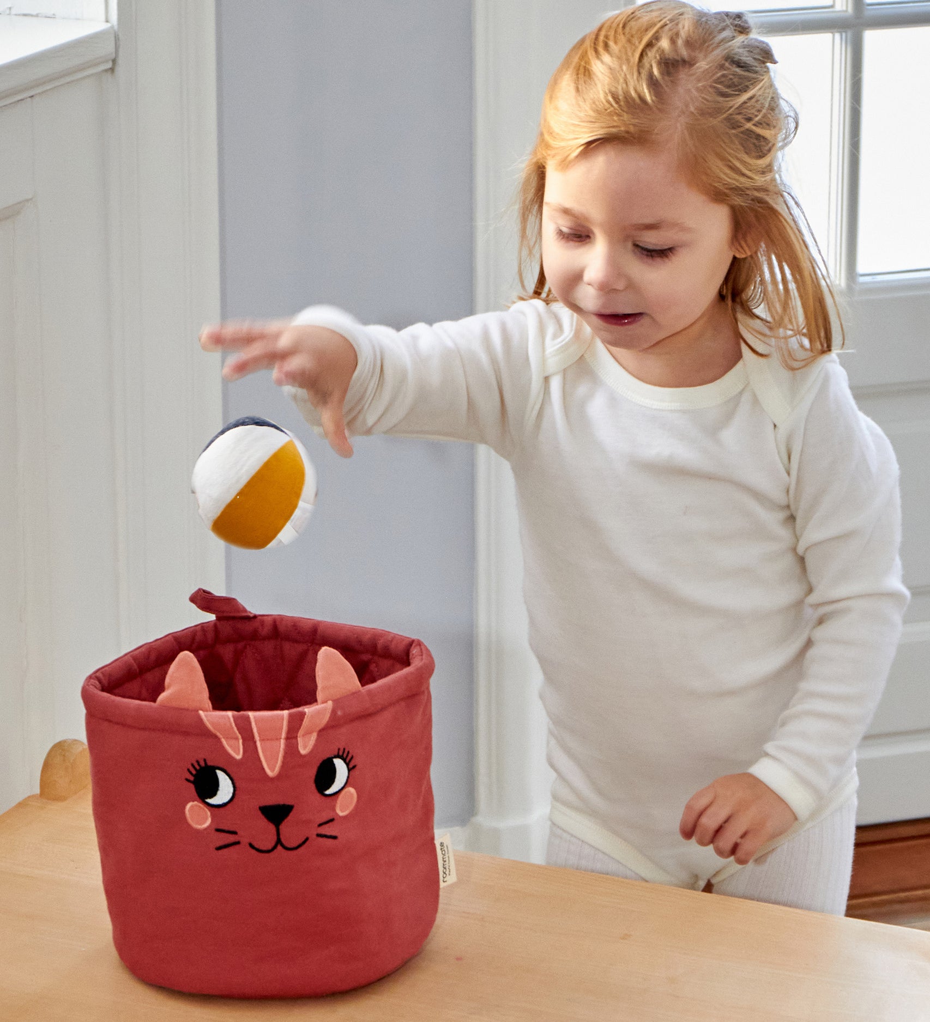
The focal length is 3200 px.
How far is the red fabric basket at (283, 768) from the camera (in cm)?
179.5
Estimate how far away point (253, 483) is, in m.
1.82
